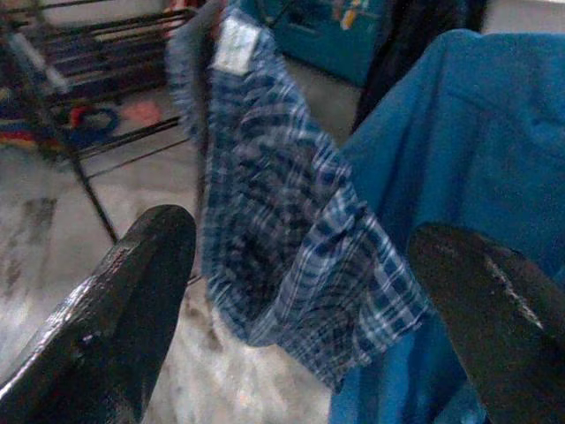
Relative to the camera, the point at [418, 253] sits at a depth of 97 mm.
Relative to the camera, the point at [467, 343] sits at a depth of 80 mm.
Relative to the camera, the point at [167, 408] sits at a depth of 731 mm.
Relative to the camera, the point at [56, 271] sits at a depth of 943 mm.
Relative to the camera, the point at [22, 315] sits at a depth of 850 mm.
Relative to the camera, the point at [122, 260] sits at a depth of 69 mm.
